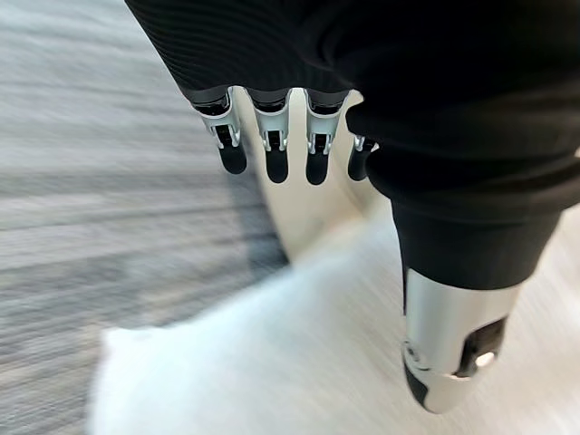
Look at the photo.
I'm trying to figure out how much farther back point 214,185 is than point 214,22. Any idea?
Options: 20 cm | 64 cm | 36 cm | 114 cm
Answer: 36 cm
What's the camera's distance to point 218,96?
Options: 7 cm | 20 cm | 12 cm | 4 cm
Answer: 12 cm
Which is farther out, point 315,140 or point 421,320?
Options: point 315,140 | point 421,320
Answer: point 315,140
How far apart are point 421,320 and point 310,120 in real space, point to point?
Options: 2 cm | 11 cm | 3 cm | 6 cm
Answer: 11 cm
